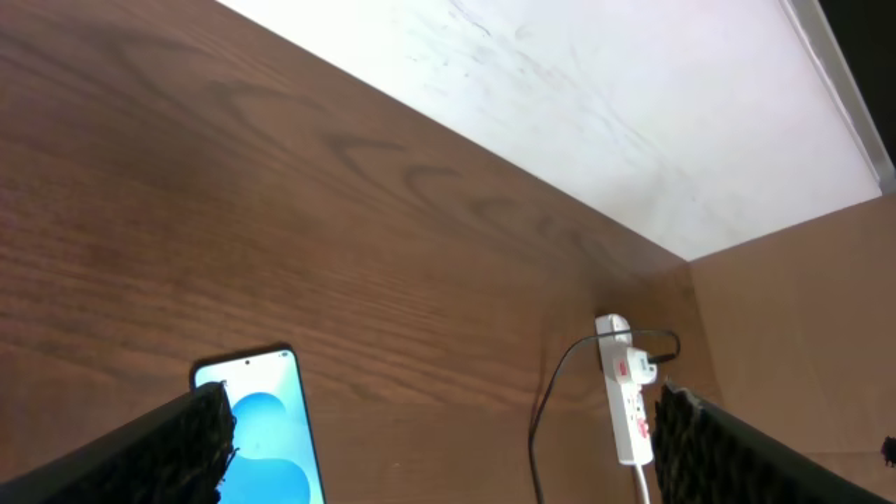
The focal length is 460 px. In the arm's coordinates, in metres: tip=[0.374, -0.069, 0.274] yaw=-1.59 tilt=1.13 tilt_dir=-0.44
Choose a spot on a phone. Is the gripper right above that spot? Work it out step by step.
Phone: pixel (272, 475)
Going straight down, the gripper lands at: (150, 471)
Offset right in the picture ~ 0.073 m
Offset up in the picture ~ 0.001 m
Picture right, in the arm's axes = (cos(yaw), sin(yaw)) = (cos(-1.59), sin(-1.59)) = (-0.019, -1.000)
Picture up, in the arm's axes = (-sin(yaw), cos(yaw)) = (1.000, -0.019)
Move = offset right * picture right + offset up * picture up = 0.073 * (-0.019, -1.000) + 0.001 * (1.000, -0.019) = (0.000, -0.073) m
Goal = tip + move = (0.374, -0.069) + (0.000, -0.073) = (0.374, -0.142) m
Distance to move = sqrt(0.000**2 + (-0.073)**2) = 0.073 m
Lined up (within 0.02 m)? 0.073 >= 0.02, so no
